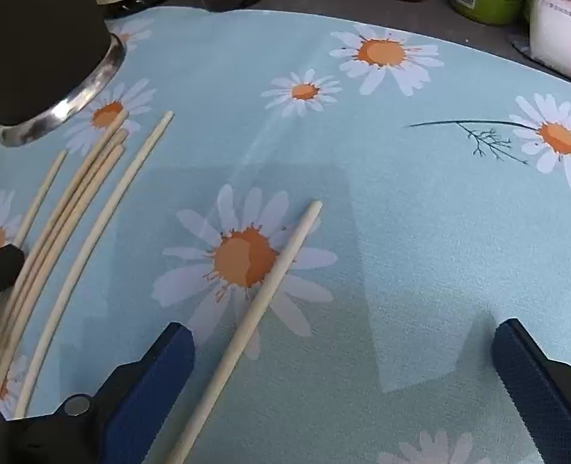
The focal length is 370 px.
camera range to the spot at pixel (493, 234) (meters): 0.124
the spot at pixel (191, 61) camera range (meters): 0.207
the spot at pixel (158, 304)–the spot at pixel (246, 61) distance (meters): 0.142
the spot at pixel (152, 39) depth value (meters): 0.233
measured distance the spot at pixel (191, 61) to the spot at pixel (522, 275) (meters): 0.209
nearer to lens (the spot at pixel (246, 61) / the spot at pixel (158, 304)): spot at pixel (158, 304)
